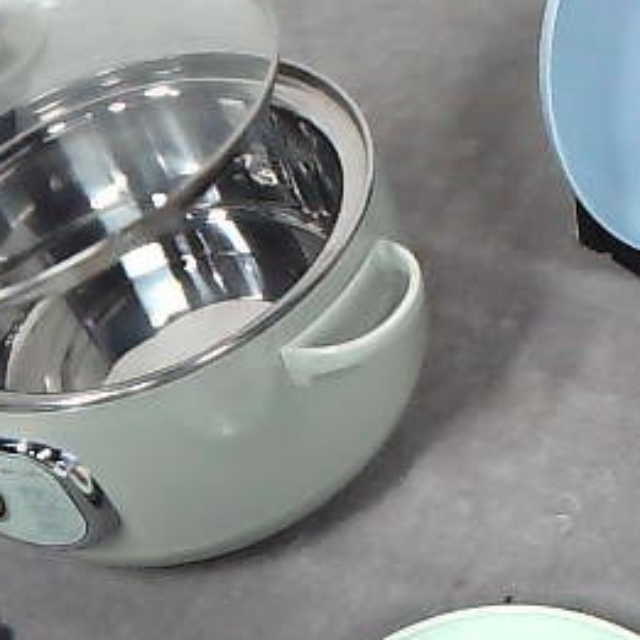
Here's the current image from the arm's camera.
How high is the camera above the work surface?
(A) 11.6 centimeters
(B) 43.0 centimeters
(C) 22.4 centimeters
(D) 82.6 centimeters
B

